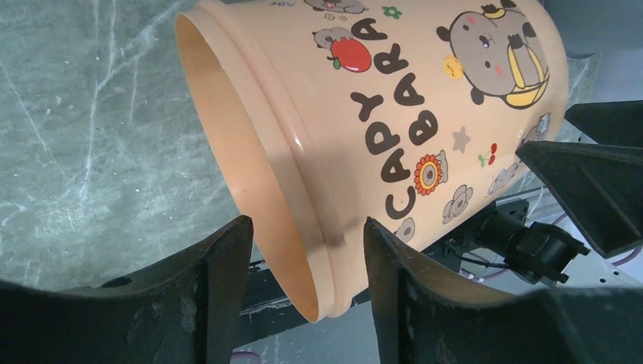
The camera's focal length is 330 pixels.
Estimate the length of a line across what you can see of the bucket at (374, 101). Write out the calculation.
Real span ~ 27.6 cm
Edge pixels: (226, 180), (549, 18)
Span in the image = sqrt((549 - 226)**2 + (180 - 18)**2) = 361 px
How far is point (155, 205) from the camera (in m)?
0.343
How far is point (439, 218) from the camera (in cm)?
20.6
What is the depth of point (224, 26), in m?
0.146
